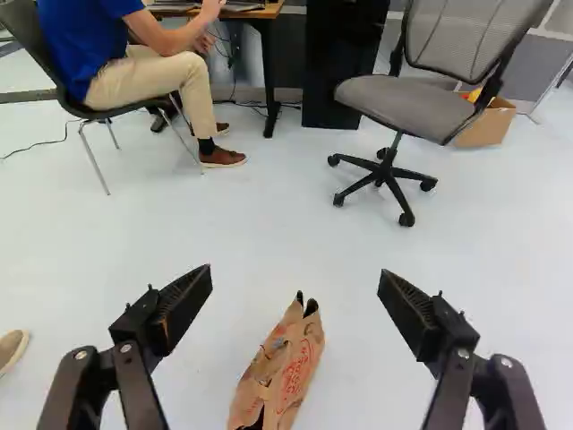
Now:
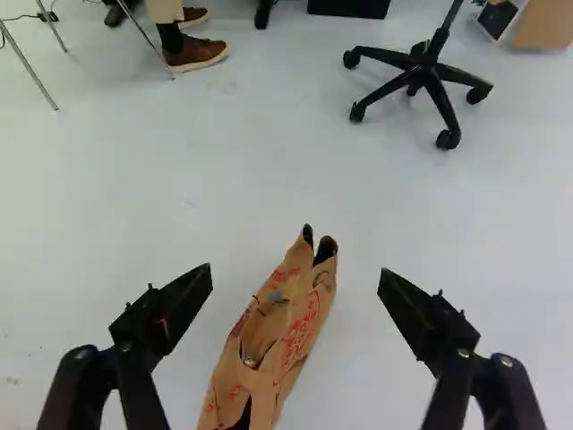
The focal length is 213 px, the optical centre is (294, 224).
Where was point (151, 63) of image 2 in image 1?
[186, 160]
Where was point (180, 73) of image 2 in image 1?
[206, 168]
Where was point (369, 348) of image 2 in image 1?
[352, 394]
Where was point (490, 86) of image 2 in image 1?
[435, 180]
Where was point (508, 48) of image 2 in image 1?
[453, 148]
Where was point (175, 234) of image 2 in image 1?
hidden
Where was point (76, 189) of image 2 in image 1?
[121, 258]
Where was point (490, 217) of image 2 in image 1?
[444, 280]
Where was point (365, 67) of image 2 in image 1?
[344, 166]
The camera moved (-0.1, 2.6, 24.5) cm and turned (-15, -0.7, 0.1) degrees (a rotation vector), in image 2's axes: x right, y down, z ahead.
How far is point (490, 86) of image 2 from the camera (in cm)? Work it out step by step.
Match in image 1: (435, 180)
Lens distortion: too large to triangulate
Depth ≈ 89.7 cm
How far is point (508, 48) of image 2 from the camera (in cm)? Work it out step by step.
Match in image 1: (453, 148)
Lens distortion: too large to triangulate
Depth ≈ 116.7 cm
